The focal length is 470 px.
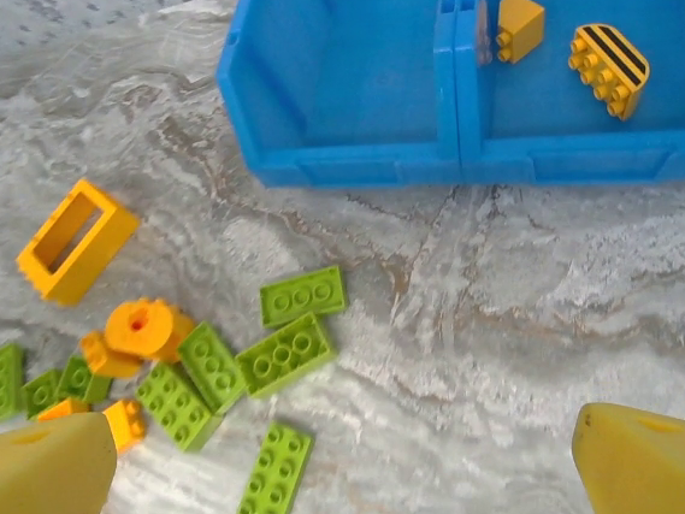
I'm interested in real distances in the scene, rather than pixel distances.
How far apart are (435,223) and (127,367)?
0.856 feet

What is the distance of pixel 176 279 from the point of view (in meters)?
0.397

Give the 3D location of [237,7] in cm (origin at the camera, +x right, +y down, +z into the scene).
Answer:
(-7.3, -17.4, 32.4)

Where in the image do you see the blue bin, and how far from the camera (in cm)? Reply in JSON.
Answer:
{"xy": [459, 160], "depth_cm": 29.0}

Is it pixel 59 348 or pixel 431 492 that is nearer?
pixel 431 492

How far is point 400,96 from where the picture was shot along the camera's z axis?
38.4cm

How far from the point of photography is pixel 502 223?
323 millimetres

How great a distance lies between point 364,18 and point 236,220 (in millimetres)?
221

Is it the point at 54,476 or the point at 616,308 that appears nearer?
the point at 54,476

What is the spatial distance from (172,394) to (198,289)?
0.286 feet

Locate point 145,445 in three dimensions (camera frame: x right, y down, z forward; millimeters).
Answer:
(-148, 142, 350)

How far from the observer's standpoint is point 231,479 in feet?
1.052

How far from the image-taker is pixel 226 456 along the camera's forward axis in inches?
12.89

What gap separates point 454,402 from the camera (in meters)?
0.292

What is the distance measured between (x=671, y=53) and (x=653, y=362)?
215mm

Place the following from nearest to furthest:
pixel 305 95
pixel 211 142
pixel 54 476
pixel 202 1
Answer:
pixel 54 476
pixel 305 95
pixel 211 142
pixel 202 1

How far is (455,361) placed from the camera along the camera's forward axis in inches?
11.85

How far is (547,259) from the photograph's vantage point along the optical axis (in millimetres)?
305
